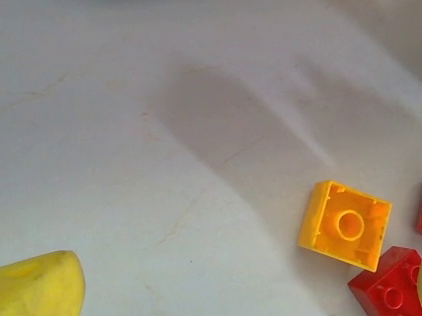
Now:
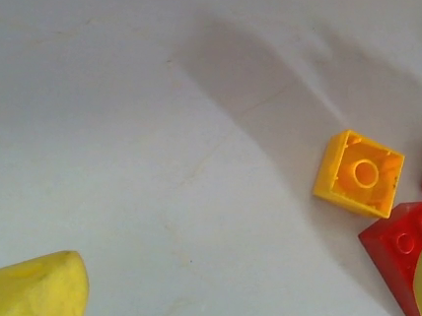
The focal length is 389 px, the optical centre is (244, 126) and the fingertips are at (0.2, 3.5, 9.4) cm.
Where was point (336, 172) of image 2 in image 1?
[318, 226]
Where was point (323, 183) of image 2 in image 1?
[306, 237]
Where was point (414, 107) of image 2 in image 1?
[406, 143]
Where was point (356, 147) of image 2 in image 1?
[339, 197]
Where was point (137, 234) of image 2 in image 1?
[117, 297]
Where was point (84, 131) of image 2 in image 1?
[59, 194]
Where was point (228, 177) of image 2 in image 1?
[209, 232]
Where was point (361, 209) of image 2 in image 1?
[346, 263]
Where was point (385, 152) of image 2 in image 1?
[370, 200]
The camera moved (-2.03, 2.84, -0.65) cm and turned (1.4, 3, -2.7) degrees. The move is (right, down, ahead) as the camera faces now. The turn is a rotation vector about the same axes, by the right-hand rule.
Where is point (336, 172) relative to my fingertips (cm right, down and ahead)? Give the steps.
Same point in image 1: (318, 226)
Lens distortion: small
Without the rotation = (318, 226) rotated by (-1.4, -3, 2.7) degrees = (293, 238)
Disparity in y = 238 - 172 = 66 px
Pixels from centre = 238 - 126 = 112 px
Depth = (focal length * move down - pixels from centre * move ahead) / disparity = (389 * 2.84 - 112 * (-0.65)) / 66 = (1104.76 - (-72.8)) / 66 = 1177.56 / 66 = 17.8 cm
Right of the camera = (x - centre x) * depth / focal length = (336 - 244) * 17.8 / 389 = 4.2 cm
Down from the camera = (y - centre y) * depth / focal length = (172 - 126) * 17.8 / 389 = 2.1 cm
Offset = (right, down, depth) - fingertips = (4.2, 2.1, 17.8) - (0.2, 3.5, 9.4) = (4.0, -1.4, 8.4) cm
If I closed now, would that point be between the fingertips? no
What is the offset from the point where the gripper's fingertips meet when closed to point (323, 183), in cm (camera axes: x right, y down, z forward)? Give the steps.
Same point in image 1: (306, 237)
Lens distortion: small
Without the rotation = (306, 237) rotated by (-1.4, -3, 2.7) degrees = (280, 249)
Disparity in y = 249 - 183 = 66 px
Pixels from centre = 249 - 126 = 123 px
Depth = (focal length * move down - pixels from centre * move ahead) / disparity = (389 * 2.84 - 123 * (-0.65)) / 66 = (1104.76 - (-79.95)) / 66 = 1184.71 / 66 = 18.0 cm
Right of the camera = (x - centre x) * depth / focal length = (323 - 244) * 18.0 / 389 = 3.7 cm
Down from the camera = (y - centre y) * depth / focal length = (183 - 126) * 18.0 / 389 = 2.6 cm
Offset = (right, down, depth) - fingertips = (3.7, 2.6, 18.0) - (0.2, 3.5, 9.4) = (3.5, -0.9, 8.6) cm
If I closed now, would that point be between the fingertips? no
